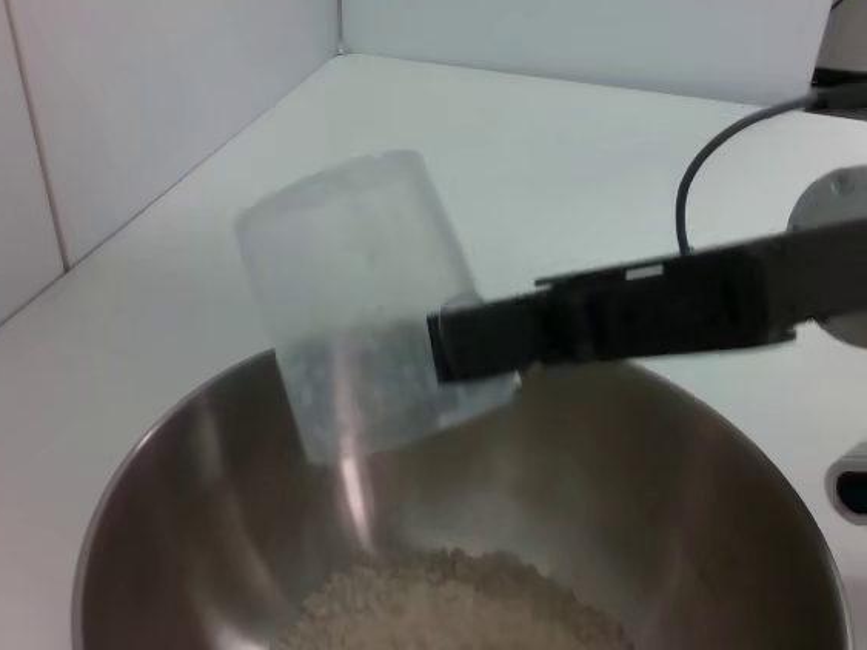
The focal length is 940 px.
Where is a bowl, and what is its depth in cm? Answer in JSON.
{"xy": [609, 479], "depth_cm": 35.7}
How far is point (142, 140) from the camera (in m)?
0.605
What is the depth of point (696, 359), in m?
0.492
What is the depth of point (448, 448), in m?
0.384
